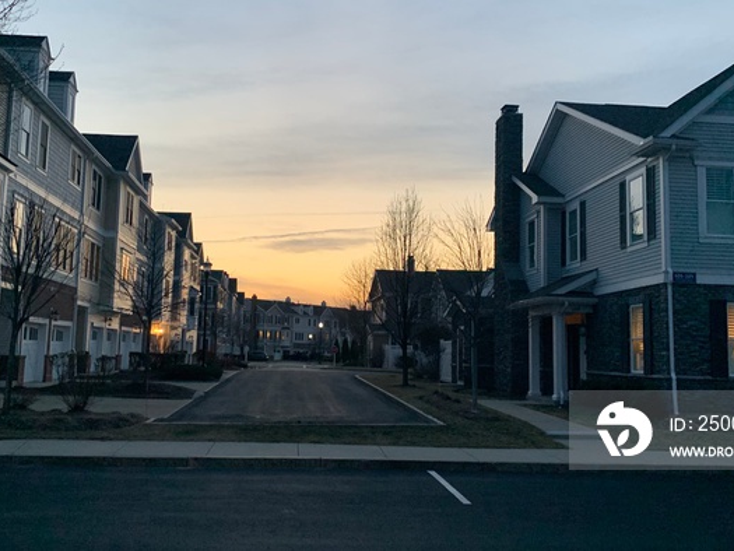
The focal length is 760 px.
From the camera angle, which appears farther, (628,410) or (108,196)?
(108,196)

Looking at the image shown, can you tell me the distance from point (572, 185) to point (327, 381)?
55.2 ft

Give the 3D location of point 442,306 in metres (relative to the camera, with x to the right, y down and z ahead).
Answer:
(4.91, 2.05, 49.67)

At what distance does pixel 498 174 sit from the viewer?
91.8 feet

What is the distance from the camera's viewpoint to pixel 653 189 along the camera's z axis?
63.4ft

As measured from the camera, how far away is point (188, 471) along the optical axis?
38.1 ft

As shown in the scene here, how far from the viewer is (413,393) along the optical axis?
92.1 ft

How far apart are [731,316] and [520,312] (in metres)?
7.94

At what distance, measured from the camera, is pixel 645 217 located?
19495 millimetres

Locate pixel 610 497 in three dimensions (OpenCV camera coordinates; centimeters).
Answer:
(336, 307, 1060)

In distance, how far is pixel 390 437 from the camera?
15.3 metres

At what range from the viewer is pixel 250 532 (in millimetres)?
7859

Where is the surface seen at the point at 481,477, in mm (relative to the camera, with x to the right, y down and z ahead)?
(1800, 3176, 11994)

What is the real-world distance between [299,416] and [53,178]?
14.8 m

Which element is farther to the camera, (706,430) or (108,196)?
(108,196)

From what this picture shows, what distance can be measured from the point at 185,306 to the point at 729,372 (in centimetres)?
4480

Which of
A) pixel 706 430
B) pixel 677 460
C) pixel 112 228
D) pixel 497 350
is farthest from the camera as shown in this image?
pixel 112 228

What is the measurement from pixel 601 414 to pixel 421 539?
11.8 meters

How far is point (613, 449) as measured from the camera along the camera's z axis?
14.7 meters

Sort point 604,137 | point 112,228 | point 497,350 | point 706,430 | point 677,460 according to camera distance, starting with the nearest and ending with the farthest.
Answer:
point 677,460
point 706,430
point 604,137
point 497,350
point 112,228

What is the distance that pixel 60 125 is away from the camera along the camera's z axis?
27881 mm

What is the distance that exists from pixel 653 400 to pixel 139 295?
63.0 ft
